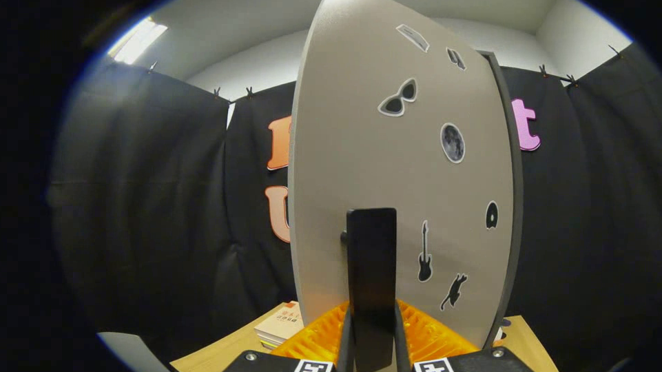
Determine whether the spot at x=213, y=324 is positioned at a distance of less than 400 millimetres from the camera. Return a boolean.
false
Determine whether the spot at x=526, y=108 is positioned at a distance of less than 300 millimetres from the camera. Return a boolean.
false
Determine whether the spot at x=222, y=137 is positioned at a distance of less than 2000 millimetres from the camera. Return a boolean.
true
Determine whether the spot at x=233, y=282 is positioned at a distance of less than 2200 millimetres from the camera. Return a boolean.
true
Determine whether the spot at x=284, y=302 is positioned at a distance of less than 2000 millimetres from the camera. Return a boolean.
true
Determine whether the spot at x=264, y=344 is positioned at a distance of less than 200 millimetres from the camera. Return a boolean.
false
